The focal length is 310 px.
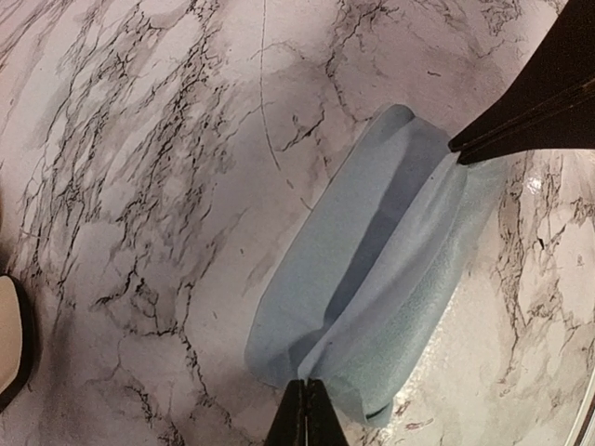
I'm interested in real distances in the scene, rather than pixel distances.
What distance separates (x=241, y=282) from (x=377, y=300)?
5.5 cm

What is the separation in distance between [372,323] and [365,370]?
0.019m

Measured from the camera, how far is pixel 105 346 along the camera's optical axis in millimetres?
117

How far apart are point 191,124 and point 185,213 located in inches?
1.79

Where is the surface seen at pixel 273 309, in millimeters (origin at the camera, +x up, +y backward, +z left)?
(-32, -121, 12)

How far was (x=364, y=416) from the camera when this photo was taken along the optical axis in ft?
0.363

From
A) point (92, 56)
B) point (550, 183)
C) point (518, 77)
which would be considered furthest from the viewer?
point (92, 56)

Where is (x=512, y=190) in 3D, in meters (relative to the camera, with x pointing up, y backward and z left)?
(0.020, -0.132, -0.104)

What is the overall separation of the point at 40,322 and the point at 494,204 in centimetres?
23.5

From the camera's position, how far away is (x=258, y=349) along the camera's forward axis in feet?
0.387

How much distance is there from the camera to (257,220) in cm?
13.0

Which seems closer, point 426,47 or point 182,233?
point 182,233

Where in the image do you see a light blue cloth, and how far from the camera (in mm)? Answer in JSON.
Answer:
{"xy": [372, 251], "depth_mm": 125}

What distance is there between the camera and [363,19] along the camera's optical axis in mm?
157

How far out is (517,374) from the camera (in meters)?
0.112

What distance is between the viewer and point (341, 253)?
126mm

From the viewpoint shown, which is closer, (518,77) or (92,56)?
(518,77)

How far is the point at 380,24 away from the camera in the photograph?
15.6cm
